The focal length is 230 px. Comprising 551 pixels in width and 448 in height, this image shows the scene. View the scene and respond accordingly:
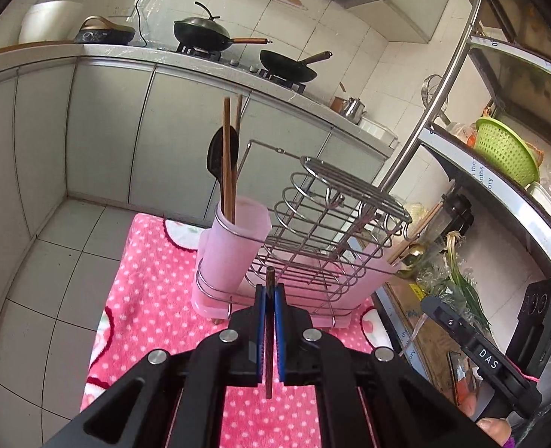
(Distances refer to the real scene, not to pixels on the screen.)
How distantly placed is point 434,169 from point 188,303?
1.057 m

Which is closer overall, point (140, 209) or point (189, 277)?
point (189, 277)

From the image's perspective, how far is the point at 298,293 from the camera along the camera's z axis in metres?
0.371

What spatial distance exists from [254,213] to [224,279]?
0.087m

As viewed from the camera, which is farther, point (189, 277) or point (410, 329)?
point (410, 329)

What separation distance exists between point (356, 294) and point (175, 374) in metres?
0.315

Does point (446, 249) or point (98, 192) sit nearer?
point (446, 249)

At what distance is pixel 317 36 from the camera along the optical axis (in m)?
1.095

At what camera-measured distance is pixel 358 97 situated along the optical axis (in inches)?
55.10

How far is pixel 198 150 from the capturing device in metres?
0.899

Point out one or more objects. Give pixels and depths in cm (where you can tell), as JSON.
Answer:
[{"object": "pink dotted cloth", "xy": [153, 301], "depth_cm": 27.3}, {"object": "dark chopstick", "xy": [269, 354]}, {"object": "black spoon", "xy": [216, 159]}, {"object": "wire rack", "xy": [321, 241]}]

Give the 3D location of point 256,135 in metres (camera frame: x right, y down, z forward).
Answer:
(-0.076, -0.369, 0.916)

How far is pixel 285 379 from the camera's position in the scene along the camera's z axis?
66 millimetres

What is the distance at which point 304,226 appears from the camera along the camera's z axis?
1.297 meters

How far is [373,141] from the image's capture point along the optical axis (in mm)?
1030

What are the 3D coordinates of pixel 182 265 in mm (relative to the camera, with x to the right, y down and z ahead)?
(-148, 66, 342)

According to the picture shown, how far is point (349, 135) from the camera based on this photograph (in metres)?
0.991

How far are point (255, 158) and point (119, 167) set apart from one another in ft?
2.051
